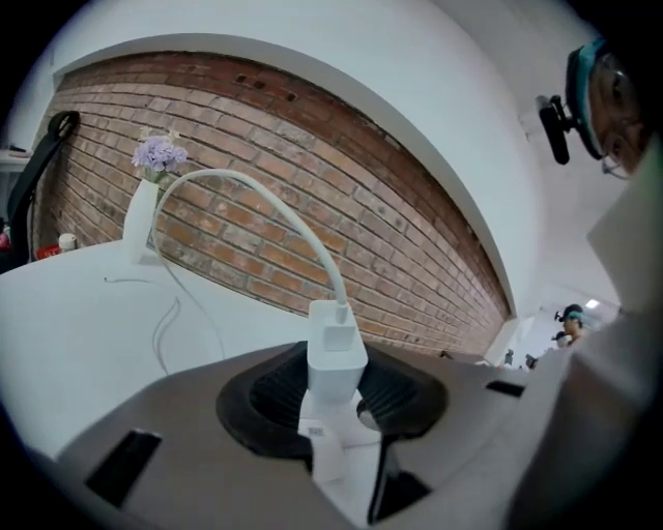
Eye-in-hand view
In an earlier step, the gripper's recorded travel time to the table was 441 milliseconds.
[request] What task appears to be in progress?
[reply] Handling a white charger with a cable
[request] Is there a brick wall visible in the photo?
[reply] Yes, there is.
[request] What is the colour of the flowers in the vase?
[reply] Light purple
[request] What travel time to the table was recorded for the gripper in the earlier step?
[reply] 441 milliseconds
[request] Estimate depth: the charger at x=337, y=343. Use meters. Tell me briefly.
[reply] I'd say 0.084m.
